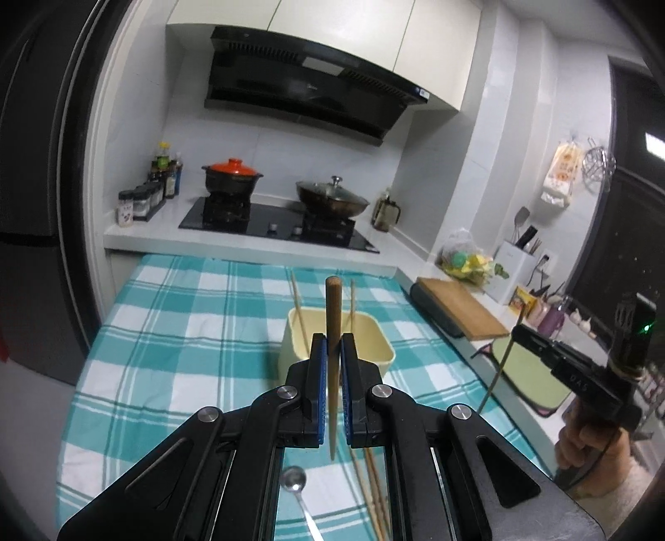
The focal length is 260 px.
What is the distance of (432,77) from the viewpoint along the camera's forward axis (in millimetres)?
775

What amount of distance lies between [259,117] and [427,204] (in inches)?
35.38

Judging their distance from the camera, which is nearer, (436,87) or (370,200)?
(436,87)

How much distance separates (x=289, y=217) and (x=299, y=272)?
39.9cm

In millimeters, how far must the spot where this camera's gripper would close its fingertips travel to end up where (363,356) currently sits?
365

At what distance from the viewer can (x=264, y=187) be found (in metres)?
1.21

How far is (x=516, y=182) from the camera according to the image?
2.718ft

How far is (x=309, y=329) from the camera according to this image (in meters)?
0.44

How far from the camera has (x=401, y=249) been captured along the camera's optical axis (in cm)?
115.1

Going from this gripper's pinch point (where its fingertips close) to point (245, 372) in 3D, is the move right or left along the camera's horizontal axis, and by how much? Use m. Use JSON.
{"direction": "left", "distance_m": 0.151}

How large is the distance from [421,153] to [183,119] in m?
1.19

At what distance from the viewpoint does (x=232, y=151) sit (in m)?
1.06

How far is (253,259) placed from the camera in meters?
0.76

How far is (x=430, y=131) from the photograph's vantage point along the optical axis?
108.0cm

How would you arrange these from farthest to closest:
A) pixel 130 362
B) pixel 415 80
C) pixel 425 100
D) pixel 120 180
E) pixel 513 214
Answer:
1. pixel 513 214
2. pixel 425 100
3. pixel 415 80
4. pixel 120 180
5. pixel 130 362

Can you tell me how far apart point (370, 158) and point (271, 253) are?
861 millimetres

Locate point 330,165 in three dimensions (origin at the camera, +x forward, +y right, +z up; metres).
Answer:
(1.242, 0.002, 0.570)

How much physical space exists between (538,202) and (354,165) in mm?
958

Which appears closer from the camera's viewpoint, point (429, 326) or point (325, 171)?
point (429, 326)

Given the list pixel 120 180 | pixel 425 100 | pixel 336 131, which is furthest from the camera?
pixel 336 131

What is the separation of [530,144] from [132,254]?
5.098 feet

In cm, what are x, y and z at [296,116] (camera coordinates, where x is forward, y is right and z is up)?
(99.7, -15.1, 72.0)

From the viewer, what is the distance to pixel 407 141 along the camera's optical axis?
1.26 m

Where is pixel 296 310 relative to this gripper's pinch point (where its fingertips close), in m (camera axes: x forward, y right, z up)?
(0.296, -0.056, -0.023)

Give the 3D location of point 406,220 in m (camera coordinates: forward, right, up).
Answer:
(1.253, 0.390, 0.282)

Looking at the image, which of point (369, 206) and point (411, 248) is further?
point (369, 206)

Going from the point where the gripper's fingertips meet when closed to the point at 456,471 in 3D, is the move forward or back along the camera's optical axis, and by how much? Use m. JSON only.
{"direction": "back", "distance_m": 0.089}
